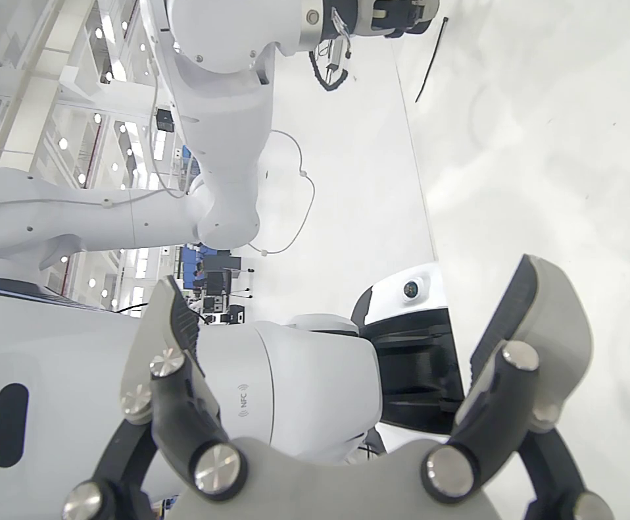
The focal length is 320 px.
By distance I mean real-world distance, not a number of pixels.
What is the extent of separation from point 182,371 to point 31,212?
451 millimetres

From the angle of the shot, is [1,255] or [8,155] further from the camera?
[8,155]

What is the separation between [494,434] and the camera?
60 mm

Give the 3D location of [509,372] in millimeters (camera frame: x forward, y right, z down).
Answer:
(67, 44, 25)

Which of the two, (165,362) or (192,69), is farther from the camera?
(192,69)

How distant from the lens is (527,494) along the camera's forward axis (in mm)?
223

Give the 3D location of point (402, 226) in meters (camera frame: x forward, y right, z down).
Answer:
(1.515, 0.452, -0.161)

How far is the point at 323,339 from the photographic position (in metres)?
0.481

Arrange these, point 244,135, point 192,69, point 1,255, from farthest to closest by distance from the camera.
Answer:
point 1,255
point 244,135
point 192,69

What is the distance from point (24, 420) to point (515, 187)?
485 mm

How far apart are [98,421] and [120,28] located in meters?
6.226

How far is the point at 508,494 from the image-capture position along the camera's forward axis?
0.239 meters

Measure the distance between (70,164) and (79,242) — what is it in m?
5.281

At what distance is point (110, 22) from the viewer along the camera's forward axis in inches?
176.00

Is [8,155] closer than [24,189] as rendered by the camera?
No

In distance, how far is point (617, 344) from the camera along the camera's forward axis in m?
0.178

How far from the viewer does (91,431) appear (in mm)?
311

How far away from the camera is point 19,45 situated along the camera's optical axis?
12.343ft

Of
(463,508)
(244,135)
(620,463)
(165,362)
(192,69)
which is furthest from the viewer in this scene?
(244,135)

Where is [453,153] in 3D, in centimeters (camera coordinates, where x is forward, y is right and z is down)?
(32.8, 15.4, -11.4)

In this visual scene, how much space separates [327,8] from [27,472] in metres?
0.500

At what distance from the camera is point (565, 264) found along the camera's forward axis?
0.212 metres

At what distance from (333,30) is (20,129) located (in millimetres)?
5248
